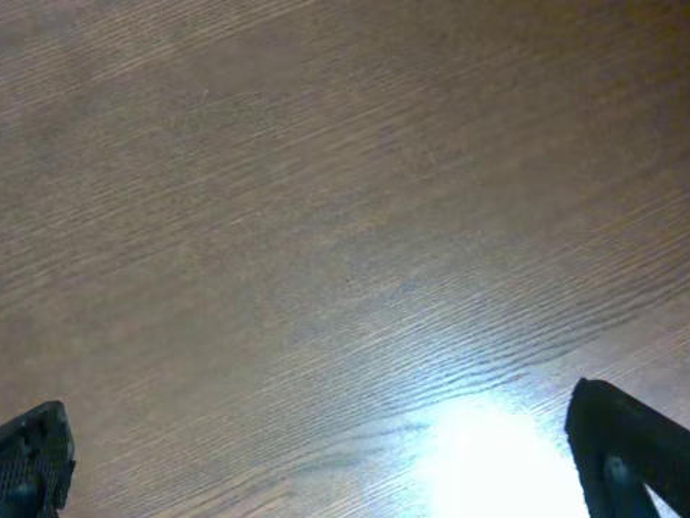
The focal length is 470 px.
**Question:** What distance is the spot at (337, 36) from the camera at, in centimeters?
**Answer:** Roughly 29.2 cm.

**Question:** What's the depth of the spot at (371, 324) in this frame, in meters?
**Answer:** Its depth is about 0.299 m.

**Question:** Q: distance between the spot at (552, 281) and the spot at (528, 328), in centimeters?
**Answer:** Best guess: 3.6 cm.

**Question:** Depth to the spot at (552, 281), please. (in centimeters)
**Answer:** I'd say 33.0 cm.

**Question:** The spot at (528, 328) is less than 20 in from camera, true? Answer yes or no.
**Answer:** yes

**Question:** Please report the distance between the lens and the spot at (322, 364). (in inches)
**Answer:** Looks like 11.5 in.

